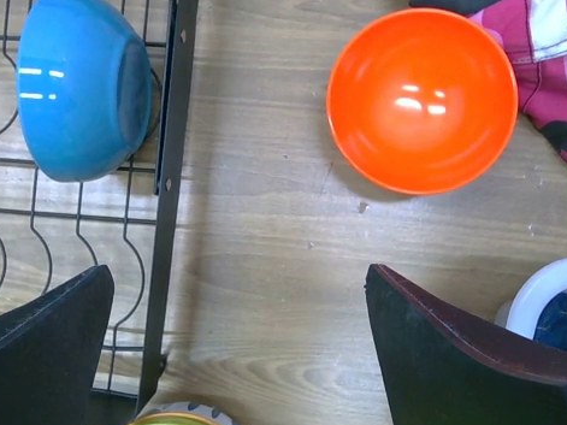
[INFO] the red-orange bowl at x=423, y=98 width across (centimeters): 11.1
